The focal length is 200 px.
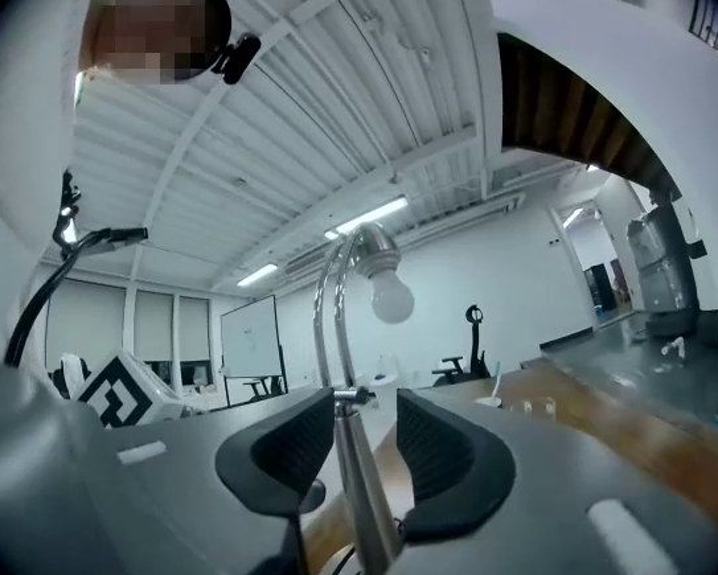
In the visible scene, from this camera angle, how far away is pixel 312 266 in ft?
12.033

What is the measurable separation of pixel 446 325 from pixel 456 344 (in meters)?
0.322

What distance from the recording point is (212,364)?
364.5cm

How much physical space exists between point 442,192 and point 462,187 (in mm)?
290

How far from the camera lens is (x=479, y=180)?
2.320 metres

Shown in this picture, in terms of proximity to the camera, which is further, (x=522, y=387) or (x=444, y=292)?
(x=444, y=292)

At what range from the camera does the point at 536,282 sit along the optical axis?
7.593 feet

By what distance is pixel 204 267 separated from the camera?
3.301 meters

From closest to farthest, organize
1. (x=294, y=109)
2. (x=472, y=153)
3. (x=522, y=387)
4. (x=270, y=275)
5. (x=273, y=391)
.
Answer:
(x=522, y=387)
(x=294, y=109)
(x=472, y=153)
(x=273, y=391)
(x=270, y=275)

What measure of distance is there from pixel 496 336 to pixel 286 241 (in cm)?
356.8

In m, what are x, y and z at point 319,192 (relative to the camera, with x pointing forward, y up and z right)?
(2.362, 1.198, -0.504)

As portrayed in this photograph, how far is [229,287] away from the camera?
3.938 m

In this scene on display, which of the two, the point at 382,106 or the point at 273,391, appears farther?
the point at 273,391

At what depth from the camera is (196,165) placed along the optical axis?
152.8cm

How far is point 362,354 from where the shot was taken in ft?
11.316

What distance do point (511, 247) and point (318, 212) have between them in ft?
9.439

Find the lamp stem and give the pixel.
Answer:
(357, 488)

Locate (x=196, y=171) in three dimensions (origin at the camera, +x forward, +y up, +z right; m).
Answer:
(1.570, 1.193, -1.681)
